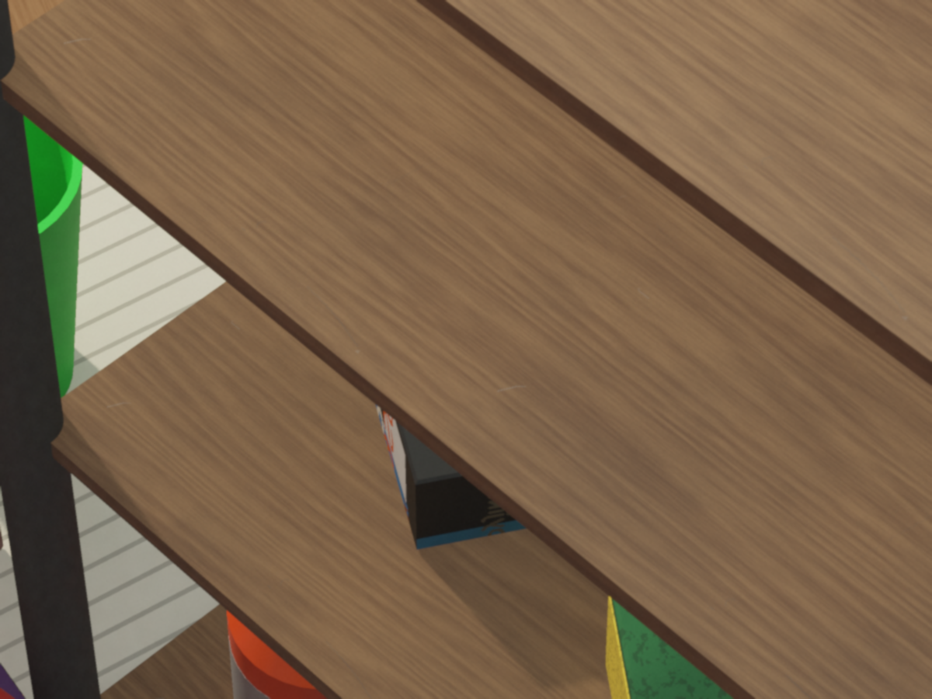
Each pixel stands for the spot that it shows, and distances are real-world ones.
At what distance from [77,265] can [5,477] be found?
0.523 ft

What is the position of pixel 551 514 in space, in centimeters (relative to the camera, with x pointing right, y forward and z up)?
(1.9, 85.2, -3.6)

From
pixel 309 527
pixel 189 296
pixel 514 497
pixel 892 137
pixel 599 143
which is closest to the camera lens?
pixel 892 137

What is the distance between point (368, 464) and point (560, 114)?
0.149m

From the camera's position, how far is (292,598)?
1.011m

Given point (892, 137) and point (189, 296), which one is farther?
point (189, 296)

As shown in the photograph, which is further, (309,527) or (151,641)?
(151,641)

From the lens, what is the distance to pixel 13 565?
3.580 ft

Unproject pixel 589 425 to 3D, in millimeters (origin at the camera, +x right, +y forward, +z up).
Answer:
(27, 868, -17)

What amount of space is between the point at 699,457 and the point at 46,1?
5.856ft

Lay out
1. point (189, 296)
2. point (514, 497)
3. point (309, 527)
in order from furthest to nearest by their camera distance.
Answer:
point (189, 296) → point (309, 527) → point (514, 497)

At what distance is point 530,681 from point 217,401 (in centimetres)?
12.4

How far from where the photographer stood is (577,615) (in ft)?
3.305

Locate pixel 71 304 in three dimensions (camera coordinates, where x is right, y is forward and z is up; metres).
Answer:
(-0.122, 1.210, 0.014)

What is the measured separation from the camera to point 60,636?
1109mm

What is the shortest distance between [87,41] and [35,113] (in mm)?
25

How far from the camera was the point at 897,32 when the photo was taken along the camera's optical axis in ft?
2.458

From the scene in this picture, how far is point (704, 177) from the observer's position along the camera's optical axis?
28.57 inches

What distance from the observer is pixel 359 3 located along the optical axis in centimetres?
95.1

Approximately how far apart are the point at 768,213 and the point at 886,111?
35 mm

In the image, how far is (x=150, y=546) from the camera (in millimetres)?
1205

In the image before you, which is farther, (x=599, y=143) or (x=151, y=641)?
(x=151, y=641)

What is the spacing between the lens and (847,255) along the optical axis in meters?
0.714
